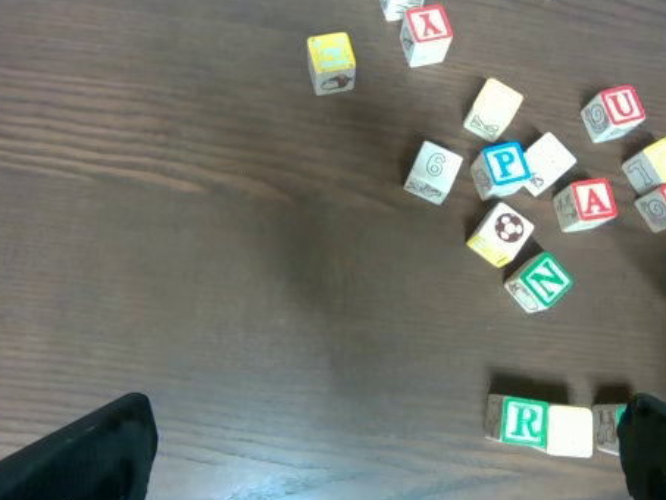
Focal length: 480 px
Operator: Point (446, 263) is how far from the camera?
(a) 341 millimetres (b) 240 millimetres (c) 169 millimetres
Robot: a
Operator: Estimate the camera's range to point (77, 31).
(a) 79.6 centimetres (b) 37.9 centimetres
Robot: b
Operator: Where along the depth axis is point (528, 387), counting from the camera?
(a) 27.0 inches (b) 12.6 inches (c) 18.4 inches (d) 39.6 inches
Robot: b
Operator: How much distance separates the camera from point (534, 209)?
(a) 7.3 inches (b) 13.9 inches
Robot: b
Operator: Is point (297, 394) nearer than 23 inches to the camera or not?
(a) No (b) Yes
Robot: b
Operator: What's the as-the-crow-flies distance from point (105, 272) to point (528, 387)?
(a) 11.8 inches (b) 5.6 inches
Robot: a
